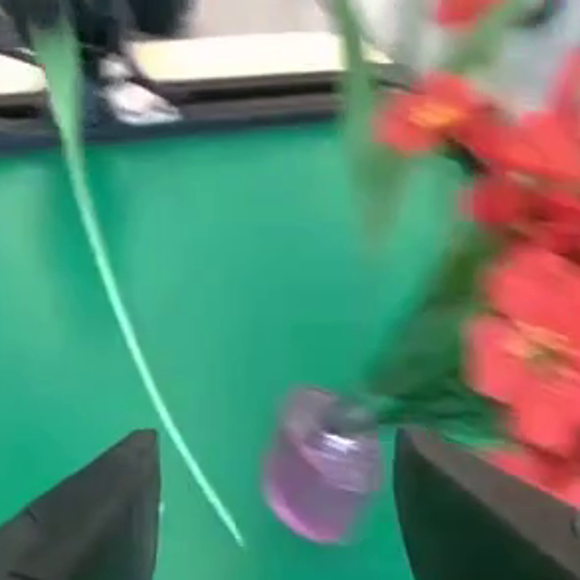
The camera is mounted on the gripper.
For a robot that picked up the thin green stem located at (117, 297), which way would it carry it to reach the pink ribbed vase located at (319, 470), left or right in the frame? Right
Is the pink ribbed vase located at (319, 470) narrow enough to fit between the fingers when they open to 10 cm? Yes
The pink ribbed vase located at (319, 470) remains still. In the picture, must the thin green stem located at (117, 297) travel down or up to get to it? Down
